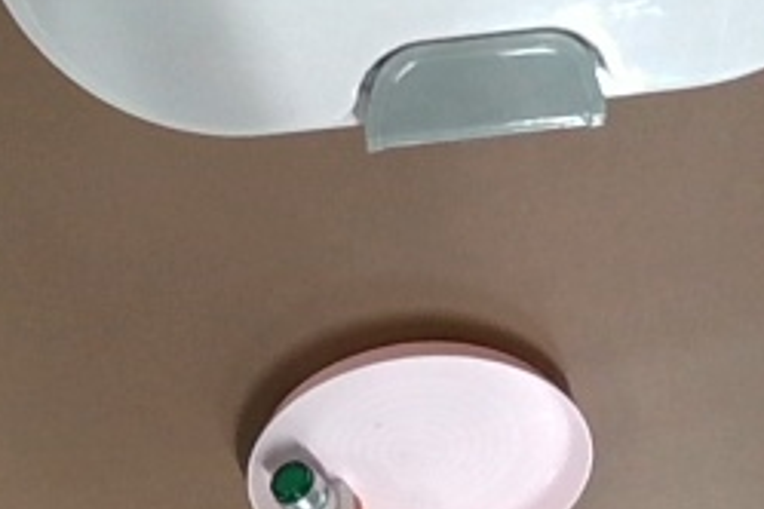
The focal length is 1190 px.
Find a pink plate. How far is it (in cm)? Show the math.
Position in the image: (464, 452)
Opposite edges: (250, 459), (590, 459)
Size in pixels = 590 - 250 = 340 px
True size ≈ 18.0 cm
Depth = focal length × true size / size in pixels = 1190 × 18.0 / 340 = 63.0 cm
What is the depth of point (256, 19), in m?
0.293
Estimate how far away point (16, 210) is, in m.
0.513
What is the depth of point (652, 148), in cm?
51.8
